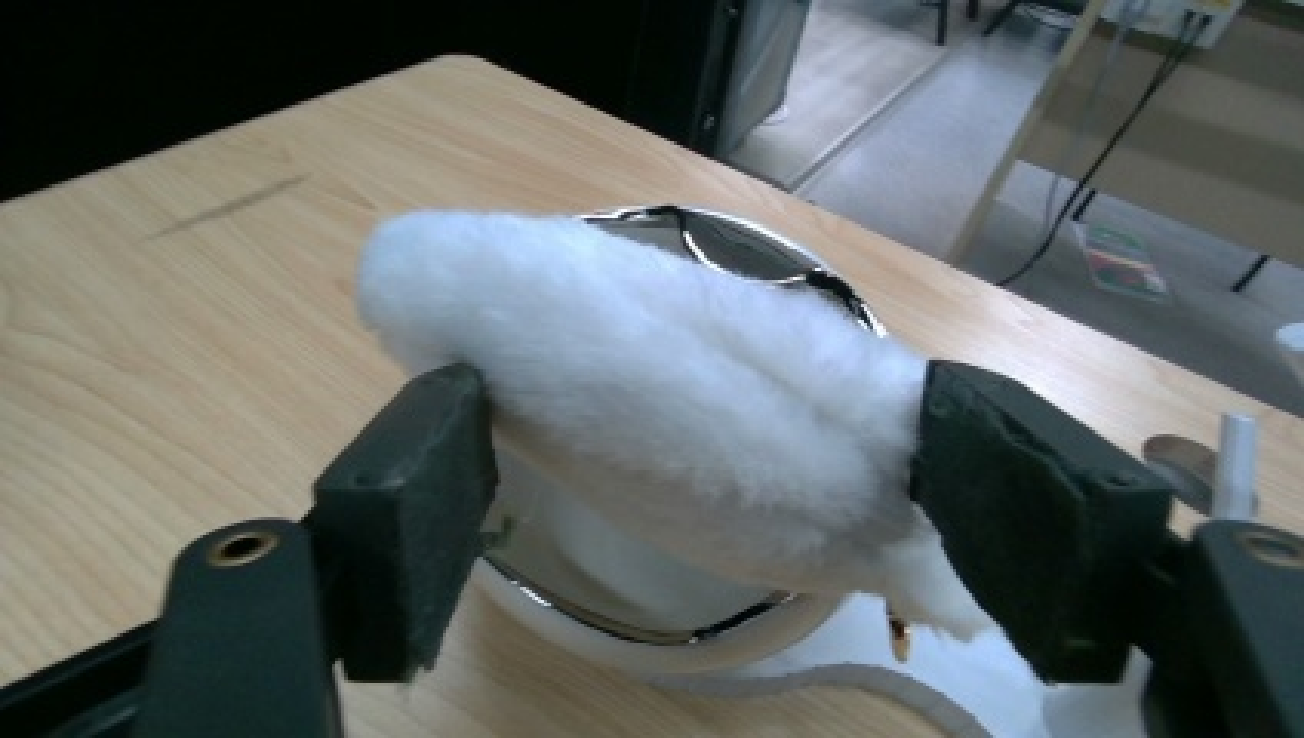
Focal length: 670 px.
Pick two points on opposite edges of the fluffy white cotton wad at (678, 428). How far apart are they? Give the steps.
Actual size: about 4.3 cm
Edges: (643, 540), (727, 276)
Apparent size = sqrt((727 - 643)^2 + (540 - 276)^2) = 277 px
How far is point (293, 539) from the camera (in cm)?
6.3
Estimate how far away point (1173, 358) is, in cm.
142.7
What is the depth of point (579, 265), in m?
0.097
